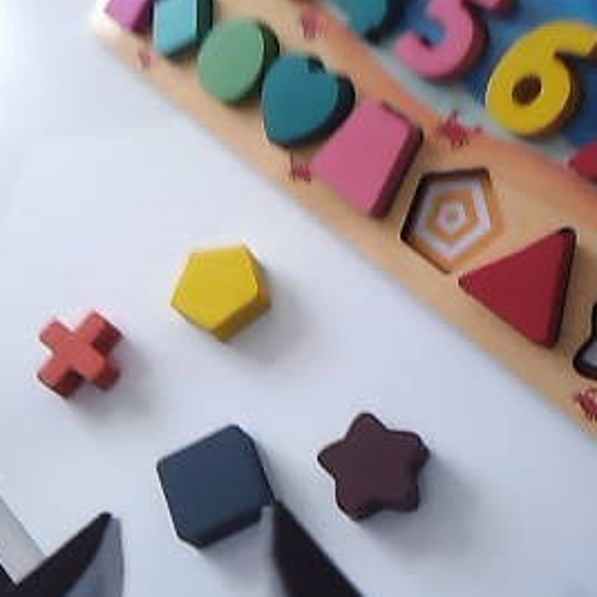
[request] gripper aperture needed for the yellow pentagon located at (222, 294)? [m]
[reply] It's about 0.033 metres across.
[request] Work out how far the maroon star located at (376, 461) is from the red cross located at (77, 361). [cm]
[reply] Somewhere around 12.8 centimetres.
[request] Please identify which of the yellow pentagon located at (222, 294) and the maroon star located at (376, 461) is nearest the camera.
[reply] The maroon star is in front.
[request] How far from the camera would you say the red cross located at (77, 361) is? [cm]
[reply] Looks like 38.3 centimetres.
